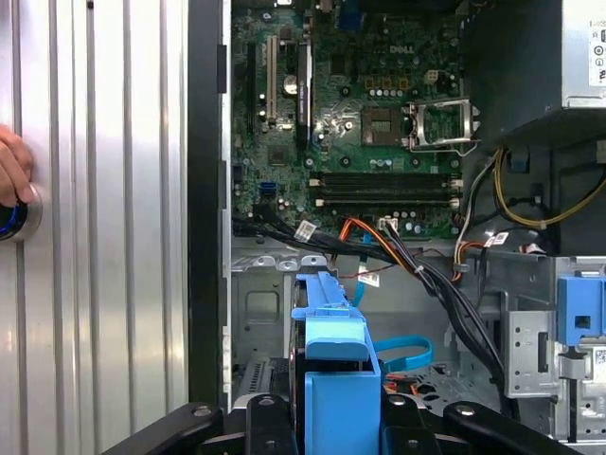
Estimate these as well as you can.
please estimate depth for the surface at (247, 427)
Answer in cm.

9.8 cm.

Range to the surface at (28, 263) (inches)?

16.0 in.

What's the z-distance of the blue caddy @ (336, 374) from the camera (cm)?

10.6 cm.

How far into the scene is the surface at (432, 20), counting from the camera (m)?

0.402 m.

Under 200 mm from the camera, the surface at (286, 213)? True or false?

False.

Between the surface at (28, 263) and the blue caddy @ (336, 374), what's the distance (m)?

0.431 m.

